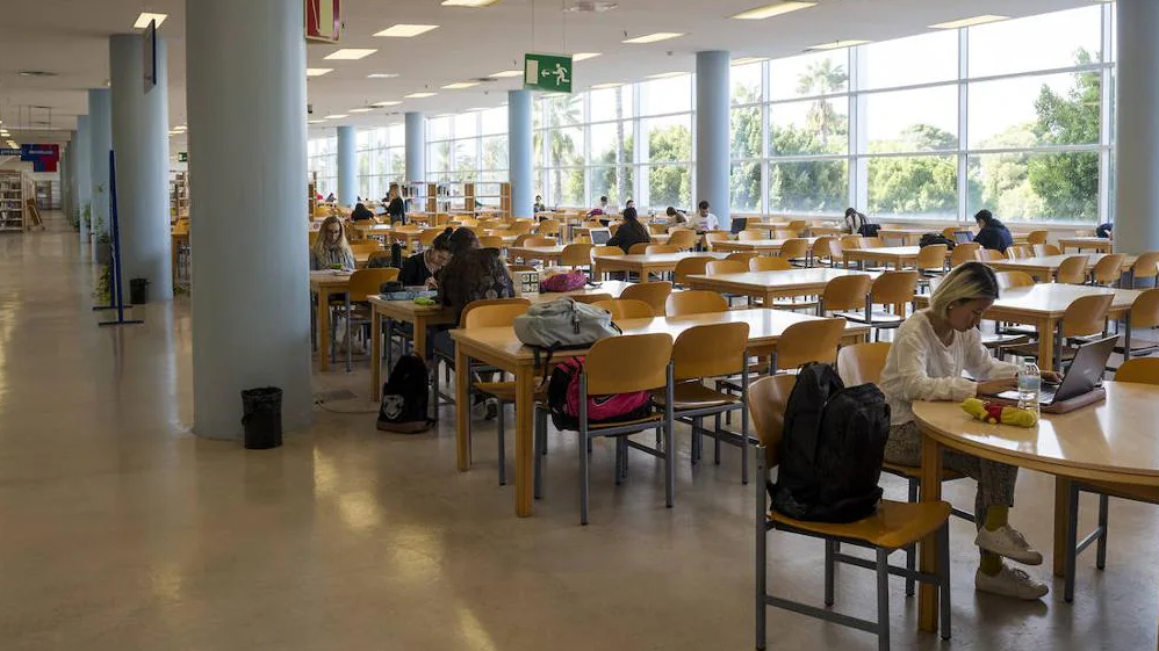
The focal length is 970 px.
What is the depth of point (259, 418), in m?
5.480
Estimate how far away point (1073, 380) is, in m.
3.135
